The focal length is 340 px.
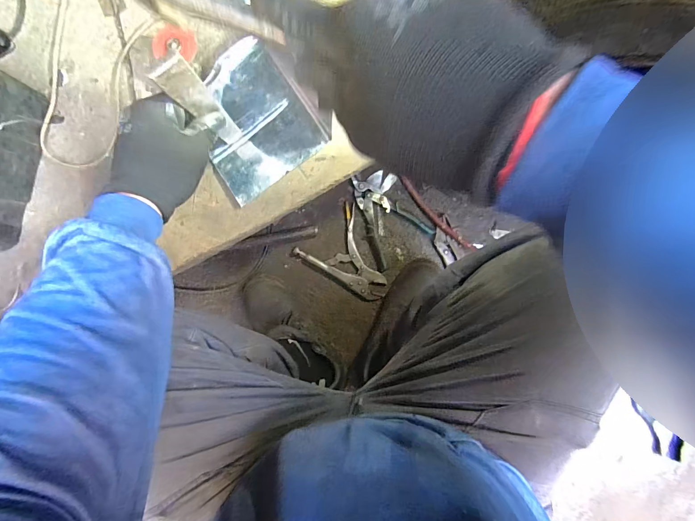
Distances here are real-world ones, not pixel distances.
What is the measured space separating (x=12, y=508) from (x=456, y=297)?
0.399 m

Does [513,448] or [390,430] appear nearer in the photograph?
[390,430]

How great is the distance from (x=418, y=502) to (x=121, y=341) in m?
0.275

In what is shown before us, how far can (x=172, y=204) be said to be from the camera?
0.347 m

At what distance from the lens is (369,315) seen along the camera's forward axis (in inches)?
30.30

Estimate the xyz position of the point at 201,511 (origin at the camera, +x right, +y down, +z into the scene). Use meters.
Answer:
(-0.155, 0.267, 0.358)

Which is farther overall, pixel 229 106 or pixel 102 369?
pixel 229 106

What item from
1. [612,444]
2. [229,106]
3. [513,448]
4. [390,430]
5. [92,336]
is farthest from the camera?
[612,444]

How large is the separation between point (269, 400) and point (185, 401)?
0.300 ft

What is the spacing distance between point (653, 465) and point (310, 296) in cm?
88.8

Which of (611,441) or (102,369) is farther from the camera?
(611,441)

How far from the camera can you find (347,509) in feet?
0.829

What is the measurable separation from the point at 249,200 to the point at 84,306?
243 mm

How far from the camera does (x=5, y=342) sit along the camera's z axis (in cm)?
24.1

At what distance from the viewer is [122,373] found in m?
0.287

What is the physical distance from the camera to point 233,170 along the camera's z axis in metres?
0.469

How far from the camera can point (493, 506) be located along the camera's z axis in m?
0.283

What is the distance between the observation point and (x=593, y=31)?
313mm

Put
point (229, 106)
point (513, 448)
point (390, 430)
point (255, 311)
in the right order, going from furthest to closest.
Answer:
1. point (255, 311)
2. point (229, 106)
3. point (513, 448)
4. point (390, 430)

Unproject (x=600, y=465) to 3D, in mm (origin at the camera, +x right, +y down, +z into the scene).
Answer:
(594, 482, 791)

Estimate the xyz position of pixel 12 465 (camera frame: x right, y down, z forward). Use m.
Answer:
(-0.211, 0.130, 0.213)

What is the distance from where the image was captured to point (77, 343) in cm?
25.8

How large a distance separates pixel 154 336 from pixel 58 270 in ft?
0.312
